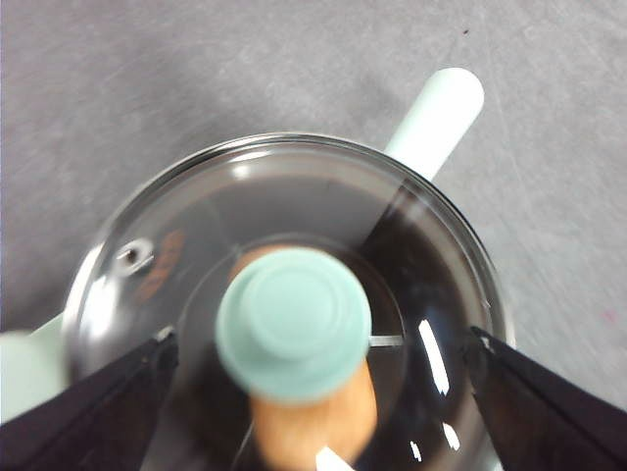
Seen from the camera, the point at column 70, row 330 lies at a depth of 16 centimeters.
Looking through the camera, the point at column 95, row 363 is about 16 centimeters away.
The picture puts the point at column 553, row 28 at a depth of 40 centimeters.
The estimated distance from the point at column 228, row 225 to the point at column 553, row 28 is 37 centimeters.
For the point at column 399, row 81 versus the point at column 228, row 225, the deeper object is the point at column 399, row 81.
The depth of the point at column 225, row 65 is 37 centimeters.
